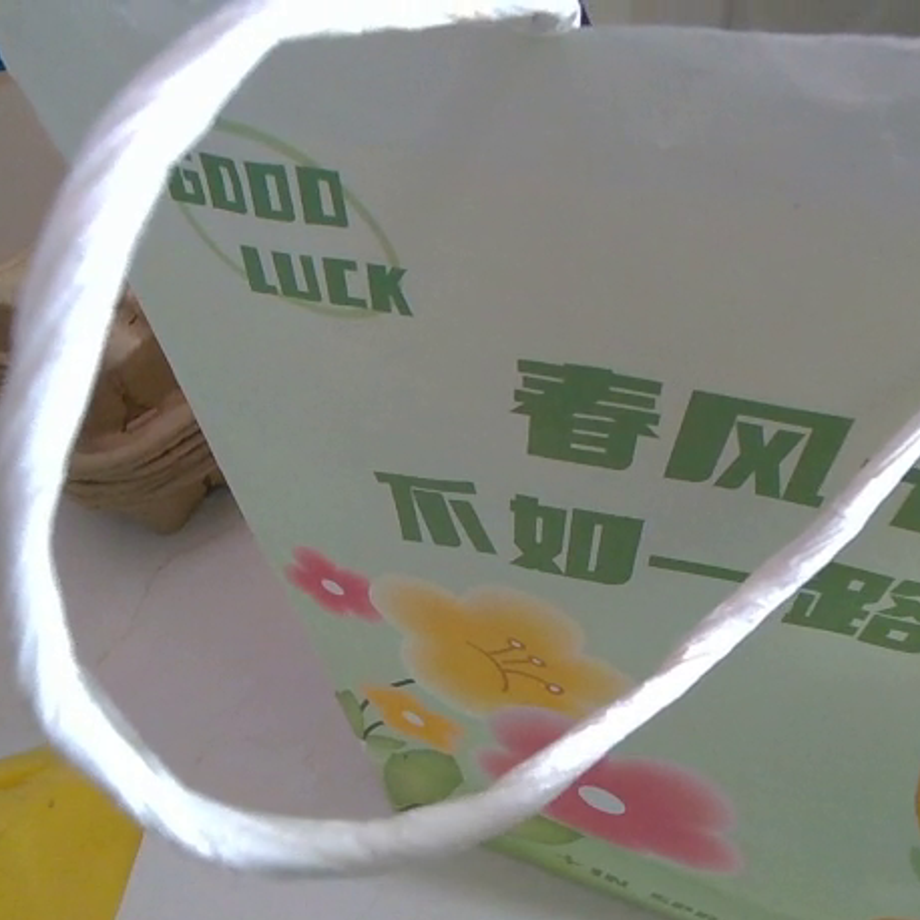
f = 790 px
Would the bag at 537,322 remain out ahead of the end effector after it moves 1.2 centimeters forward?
yes

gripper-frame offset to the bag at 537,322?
0.1 centimeters right, 4.7 centimeters up, 2.7 centimeters forward

